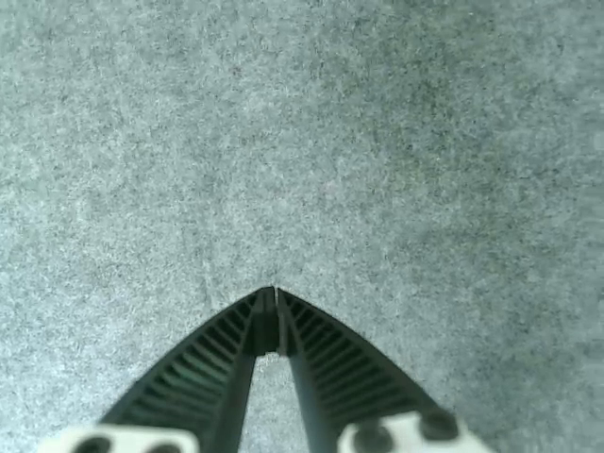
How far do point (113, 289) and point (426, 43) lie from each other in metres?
0.23

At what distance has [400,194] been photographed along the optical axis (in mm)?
241

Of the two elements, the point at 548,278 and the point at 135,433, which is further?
the point at 548,278

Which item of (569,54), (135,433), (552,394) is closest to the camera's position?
(135,433)

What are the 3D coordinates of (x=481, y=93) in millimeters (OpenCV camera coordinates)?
(97, -72, 230)

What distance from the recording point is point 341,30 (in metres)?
0.23

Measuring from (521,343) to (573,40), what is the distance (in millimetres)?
169

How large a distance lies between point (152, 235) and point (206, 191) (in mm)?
43

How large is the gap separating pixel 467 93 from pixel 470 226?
7.2 centimetres

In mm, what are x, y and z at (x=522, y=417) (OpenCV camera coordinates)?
(132, 114, 255)

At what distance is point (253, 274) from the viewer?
25.5 centimetres

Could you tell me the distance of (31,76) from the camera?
0.25 meters

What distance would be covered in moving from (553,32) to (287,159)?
155 millimetres

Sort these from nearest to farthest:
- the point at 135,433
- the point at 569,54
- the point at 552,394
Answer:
1. the point at 135,433
2. the point at 569,54
3. the point at 552,394

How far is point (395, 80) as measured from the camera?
0.23 meters

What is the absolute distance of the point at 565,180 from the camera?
234mm

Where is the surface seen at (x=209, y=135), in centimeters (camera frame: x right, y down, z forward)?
(-5.2, -5.2, 24.4)

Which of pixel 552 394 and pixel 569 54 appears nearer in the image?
pixel 569 54

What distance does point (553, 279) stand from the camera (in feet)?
0.80

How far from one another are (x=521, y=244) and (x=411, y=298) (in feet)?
0.22

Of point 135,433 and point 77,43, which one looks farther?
point 77,43

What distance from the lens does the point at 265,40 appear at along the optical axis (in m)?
0.23

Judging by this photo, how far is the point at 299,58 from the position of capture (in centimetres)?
23.5
